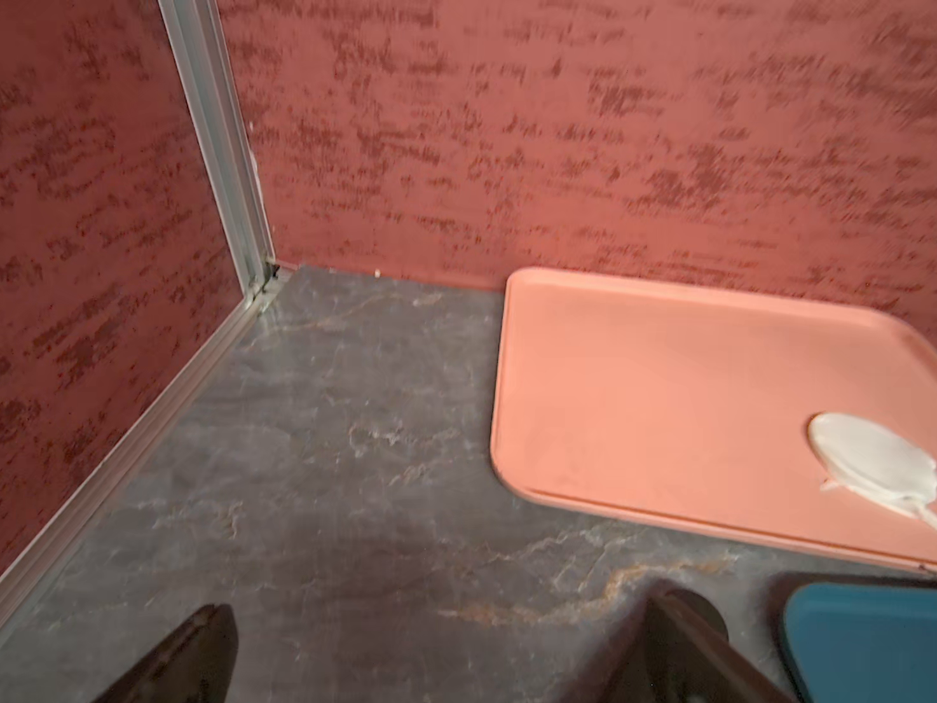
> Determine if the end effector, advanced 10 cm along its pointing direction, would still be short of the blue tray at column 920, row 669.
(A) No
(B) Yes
(A)
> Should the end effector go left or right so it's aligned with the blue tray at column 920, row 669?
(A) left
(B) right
(B)
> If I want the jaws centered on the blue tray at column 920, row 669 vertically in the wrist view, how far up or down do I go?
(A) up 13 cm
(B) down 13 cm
(B)
